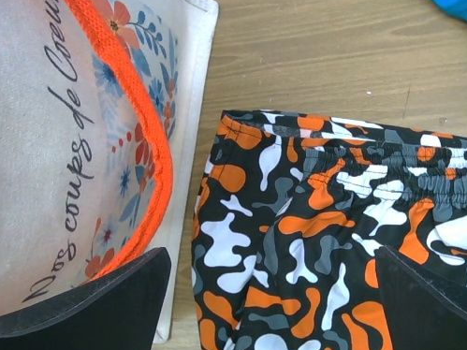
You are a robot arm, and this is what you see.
Where does the patterned shorts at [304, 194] sit laterally compared with the fingertips (centimeters)? right: 2.2 cm
How far forward, along the gripper's axis, is the patterned shorts from the tips of the jaws (centimeters)? 11.4 cm
